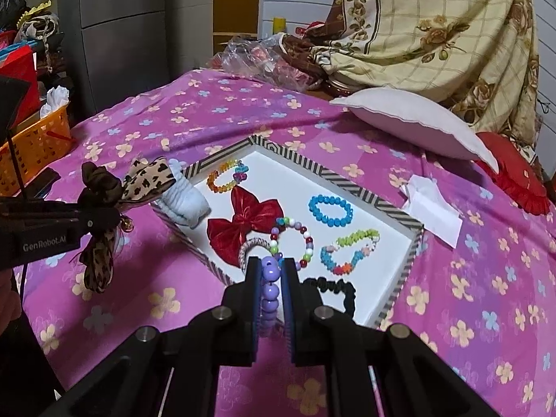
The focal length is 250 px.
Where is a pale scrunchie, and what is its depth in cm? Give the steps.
Location: (186, 204)
Opposite edges: (158, 209), (195, 186)
Apparent span = √((195 - 158)² + (209 - 186)²) = 44 px
Real span ≈ 5.9 cm
Depth = focal length · real span / apparent span = 250 · 5.9 / 44 = 33.5 cm
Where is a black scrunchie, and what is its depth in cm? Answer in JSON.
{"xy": [334, 288], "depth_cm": 25.9}
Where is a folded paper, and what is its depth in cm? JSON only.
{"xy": [433, 208], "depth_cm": 34.3}
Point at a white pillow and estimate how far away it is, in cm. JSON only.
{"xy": [410, 124], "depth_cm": 43.9}
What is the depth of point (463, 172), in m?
0.461
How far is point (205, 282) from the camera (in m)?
0.266
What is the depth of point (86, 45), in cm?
76.2
